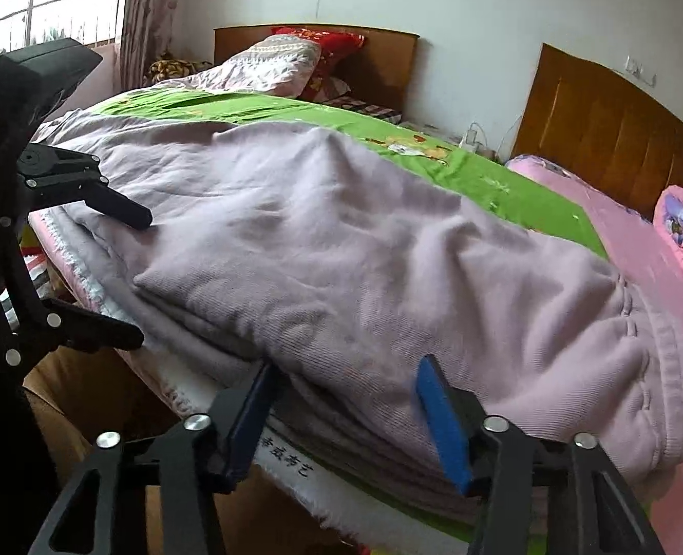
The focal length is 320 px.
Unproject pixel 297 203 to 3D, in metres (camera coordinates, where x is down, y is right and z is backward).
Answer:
(-0.053, -0.031, -0.221)

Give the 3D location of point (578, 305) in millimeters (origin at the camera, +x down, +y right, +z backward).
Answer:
(16, 145, -153)

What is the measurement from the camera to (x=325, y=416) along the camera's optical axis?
0.113m

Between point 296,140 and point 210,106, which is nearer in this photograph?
point 296,140

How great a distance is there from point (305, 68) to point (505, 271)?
4.660 ft

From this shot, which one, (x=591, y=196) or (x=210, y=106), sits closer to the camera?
(x=210, y=106)

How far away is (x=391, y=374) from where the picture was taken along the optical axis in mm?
122

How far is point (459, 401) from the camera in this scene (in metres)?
0.088

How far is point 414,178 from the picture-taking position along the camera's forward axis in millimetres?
277

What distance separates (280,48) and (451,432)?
5.598 feet

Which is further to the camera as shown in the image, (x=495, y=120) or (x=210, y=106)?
(x=495, y=120)

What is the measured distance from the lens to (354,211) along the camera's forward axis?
0.222m

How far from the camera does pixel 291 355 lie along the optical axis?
0.119 metres

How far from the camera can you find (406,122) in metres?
1.494

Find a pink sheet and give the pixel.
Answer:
[653,263]

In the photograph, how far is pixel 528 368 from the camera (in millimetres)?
137

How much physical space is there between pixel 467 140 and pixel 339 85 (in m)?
0.745

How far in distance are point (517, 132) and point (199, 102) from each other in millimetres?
1462
